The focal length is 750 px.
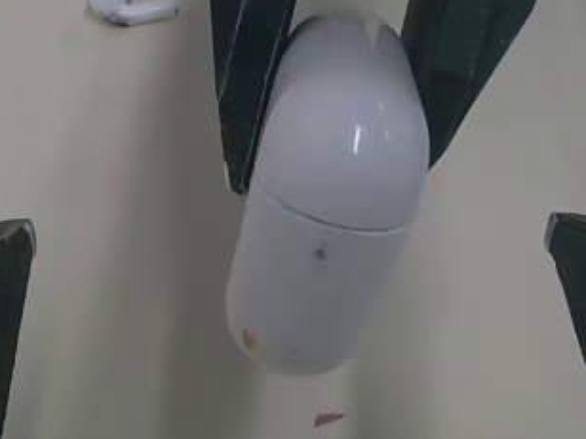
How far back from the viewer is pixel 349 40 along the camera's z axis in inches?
3.44

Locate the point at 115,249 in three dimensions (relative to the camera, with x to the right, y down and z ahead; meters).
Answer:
(-0.048, 0.008, 0.196)

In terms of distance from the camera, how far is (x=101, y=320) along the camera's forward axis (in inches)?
7.24

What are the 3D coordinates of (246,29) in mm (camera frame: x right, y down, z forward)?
(-7, -26, 101)

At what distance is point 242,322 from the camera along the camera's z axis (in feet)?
0.30

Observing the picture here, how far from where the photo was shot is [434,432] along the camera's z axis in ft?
0.57

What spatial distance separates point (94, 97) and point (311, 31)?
6.03 inches

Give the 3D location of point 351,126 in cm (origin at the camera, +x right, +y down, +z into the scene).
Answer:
(0.6, -1.0, 7.9)

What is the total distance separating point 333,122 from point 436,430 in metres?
0.12

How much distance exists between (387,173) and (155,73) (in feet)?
0.56

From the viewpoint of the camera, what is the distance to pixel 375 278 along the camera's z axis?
88 mm

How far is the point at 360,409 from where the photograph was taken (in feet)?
0.58

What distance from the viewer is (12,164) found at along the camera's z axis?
0.21 meters

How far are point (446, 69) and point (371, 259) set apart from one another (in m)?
0.03

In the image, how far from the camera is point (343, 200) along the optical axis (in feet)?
0.26

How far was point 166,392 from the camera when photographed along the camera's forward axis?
175 mm
